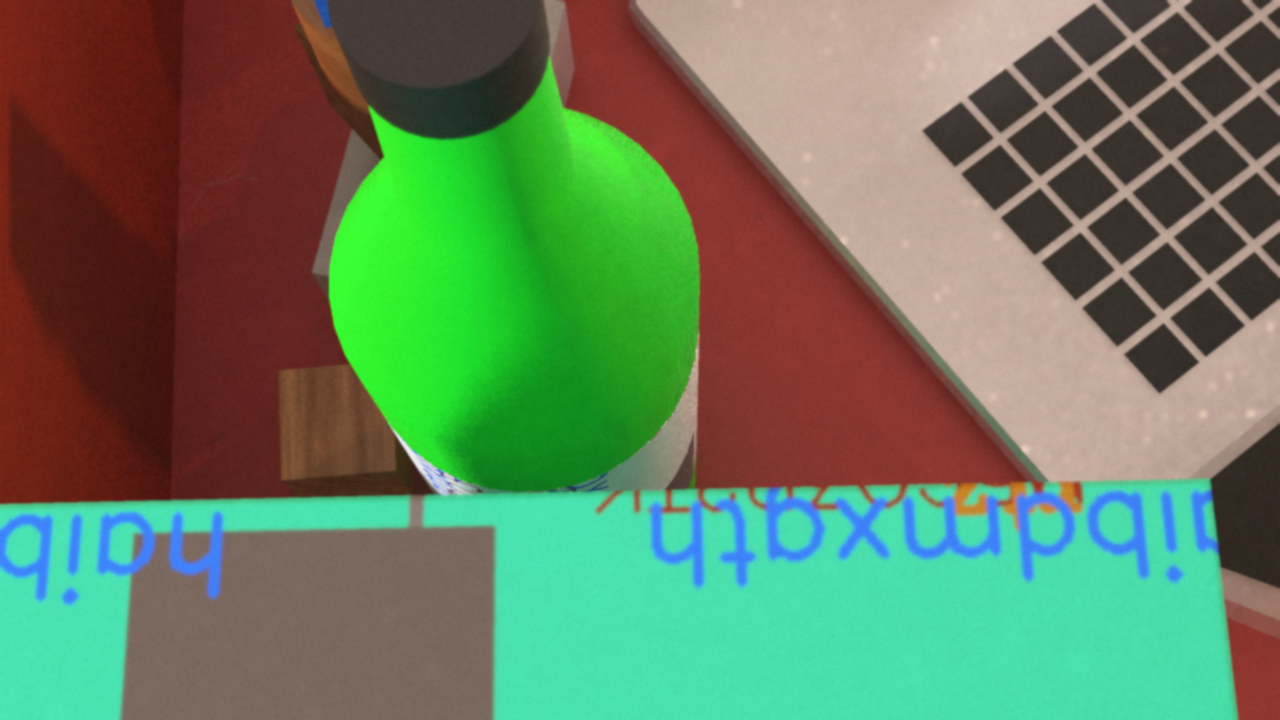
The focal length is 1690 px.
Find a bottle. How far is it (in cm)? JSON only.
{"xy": [511, 264], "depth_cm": 29.5}
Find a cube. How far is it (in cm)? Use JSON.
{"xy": [337, 437], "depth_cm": 49.6}
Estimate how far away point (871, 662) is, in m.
0.202
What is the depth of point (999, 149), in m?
0.539
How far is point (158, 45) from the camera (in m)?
0.543
